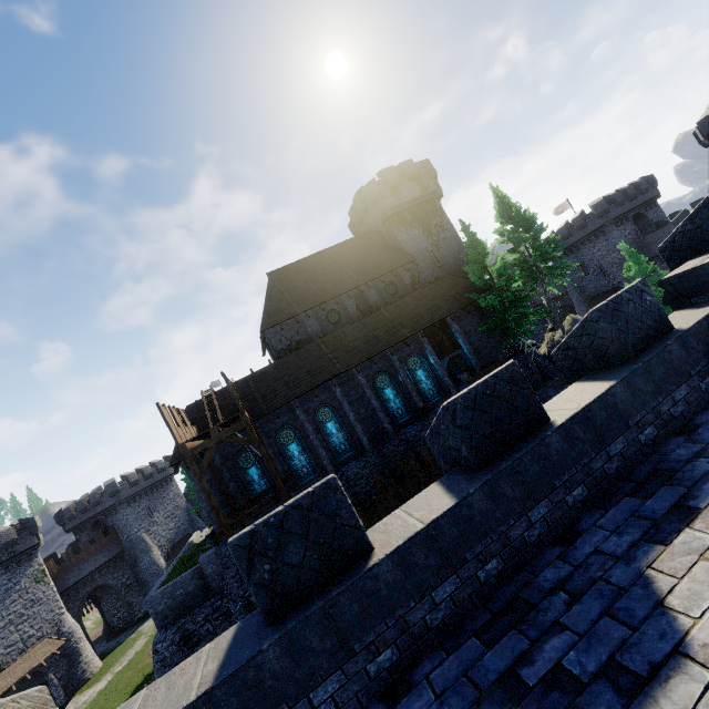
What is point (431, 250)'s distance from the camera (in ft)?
109

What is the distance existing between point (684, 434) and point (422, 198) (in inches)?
1304

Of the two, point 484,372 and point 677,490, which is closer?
point 677,490

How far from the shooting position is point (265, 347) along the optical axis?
31.8 m

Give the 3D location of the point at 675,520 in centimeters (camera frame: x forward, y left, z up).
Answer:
(369, -334, -172)

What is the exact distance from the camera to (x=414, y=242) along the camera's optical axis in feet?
109

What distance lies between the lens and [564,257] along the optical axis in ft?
168

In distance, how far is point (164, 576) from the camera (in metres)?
22.9

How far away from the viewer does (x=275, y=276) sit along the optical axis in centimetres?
3222

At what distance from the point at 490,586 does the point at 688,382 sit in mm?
4309

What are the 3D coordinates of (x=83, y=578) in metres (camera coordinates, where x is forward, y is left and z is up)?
(41.94, 32.04, -26.54)

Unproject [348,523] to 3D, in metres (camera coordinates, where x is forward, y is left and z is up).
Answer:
(4.09, 0.07, -1.95)

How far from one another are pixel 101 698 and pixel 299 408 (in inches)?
1237

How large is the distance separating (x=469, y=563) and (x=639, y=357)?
413 centimetres

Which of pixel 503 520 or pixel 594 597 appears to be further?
pixel 503 520

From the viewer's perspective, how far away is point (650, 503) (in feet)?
13.3

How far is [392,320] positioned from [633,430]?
23.9m

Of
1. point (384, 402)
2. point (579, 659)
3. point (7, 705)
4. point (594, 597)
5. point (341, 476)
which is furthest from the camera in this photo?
point (384, 402)

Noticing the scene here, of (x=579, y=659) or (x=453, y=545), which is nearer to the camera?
(x=579, y=659)

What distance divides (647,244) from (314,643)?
183 ft

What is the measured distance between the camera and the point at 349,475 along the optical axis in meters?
24.1

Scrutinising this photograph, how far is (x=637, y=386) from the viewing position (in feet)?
16.7

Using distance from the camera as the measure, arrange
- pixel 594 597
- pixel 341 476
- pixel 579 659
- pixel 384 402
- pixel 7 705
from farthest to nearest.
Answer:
pixel 384 402, pixel 341 476, pixel 7 705, pixel 594 597, pixel 579 659
